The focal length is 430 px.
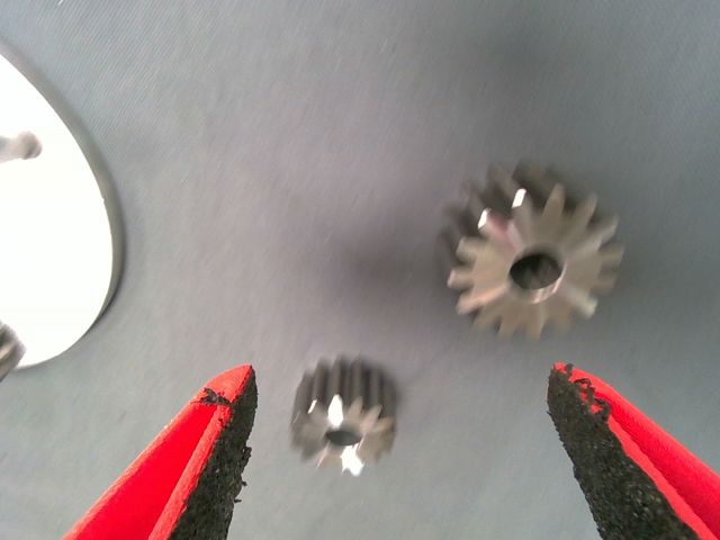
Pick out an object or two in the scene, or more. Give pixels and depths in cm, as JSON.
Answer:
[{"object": "plate", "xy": [51, 225], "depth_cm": 14.1}]

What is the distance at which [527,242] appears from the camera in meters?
0.122

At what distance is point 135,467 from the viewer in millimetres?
63

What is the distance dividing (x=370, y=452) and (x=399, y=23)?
0.521ft

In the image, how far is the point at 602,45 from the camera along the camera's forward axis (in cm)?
12.9

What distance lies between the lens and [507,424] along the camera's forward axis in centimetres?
20.0

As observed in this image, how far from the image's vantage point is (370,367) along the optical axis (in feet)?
0.589

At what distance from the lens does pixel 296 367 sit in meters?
0.180

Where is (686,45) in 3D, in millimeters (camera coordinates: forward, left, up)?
(132, -98, 67)

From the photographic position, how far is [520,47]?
5.04 inches

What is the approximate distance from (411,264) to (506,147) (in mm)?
52

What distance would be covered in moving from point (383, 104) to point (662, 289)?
127 mm

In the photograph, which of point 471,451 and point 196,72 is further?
point 471,451

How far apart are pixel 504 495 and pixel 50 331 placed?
22.0cm

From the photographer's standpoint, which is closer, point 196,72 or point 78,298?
point 196,72

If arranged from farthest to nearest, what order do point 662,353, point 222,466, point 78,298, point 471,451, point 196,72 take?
point 471,451 → point 662,353 → point 78,298 → point 196,72 → point 222,466

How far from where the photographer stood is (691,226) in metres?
0.155

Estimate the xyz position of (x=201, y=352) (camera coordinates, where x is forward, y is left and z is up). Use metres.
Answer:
(0.175, 0.067, -0.036)
